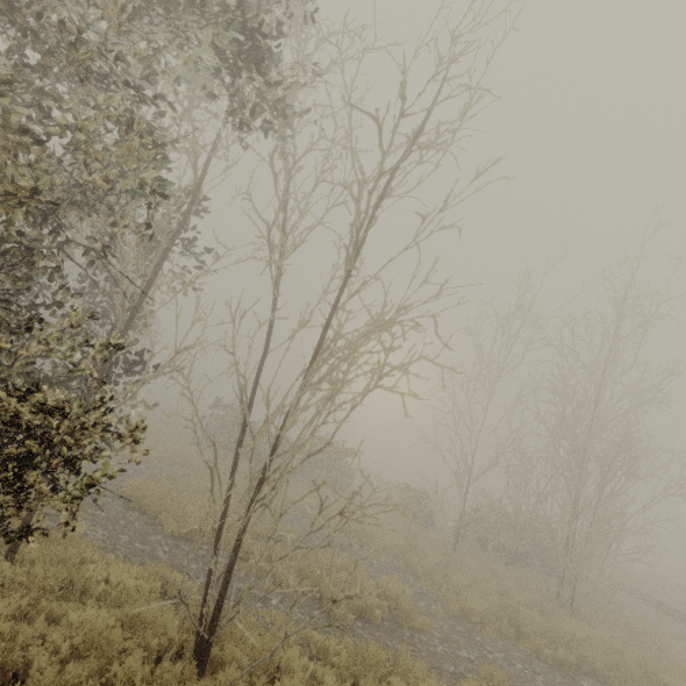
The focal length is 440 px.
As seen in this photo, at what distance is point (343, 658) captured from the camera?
26.0 ft

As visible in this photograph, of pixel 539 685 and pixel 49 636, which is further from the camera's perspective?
pixel 539 685

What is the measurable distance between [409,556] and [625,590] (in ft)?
56.1

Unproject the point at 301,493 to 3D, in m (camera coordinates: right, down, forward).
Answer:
(-2.19, 7.74, 22.74)

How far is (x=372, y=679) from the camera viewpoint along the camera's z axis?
7605 mm

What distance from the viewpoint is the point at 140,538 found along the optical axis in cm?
1093

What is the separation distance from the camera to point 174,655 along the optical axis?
6.70 m

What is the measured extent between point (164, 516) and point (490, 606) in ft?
34.5

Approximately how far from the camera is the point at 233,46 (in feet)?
18.0

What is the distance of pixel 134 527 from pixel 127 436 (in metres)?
9.13

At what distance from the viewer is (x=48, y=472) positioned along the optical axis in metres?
3.98

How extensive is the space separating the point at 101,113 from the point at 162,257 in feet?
11.6

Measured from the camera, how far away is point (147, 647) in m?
6.46

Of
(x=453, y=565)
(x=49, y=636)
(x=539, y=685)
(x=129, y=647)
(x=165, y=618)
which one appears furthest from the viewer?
(x=453, y=565)

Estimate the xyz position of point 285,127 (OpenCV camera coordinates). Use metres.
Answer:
(-1.18, -4.35, 8.59)

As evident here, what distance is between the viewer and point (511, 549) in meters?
21.3

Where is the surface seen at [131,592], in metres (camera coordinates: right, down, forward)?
(-3.59, 4.20, 7.39)

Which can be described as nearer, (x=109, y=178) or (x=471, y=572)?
(x=109, y=178)

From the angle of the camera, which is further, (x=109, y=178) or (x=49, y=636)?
(x=49, y=636)

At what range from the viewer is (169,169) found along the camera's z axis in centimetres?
528

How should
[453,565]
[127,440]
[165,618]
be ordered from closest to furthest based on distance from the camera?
[127,440], [165,618], [453,565]

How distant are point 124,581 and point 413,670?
534 cm

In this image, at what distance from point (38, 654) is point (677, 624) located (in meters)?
26.7
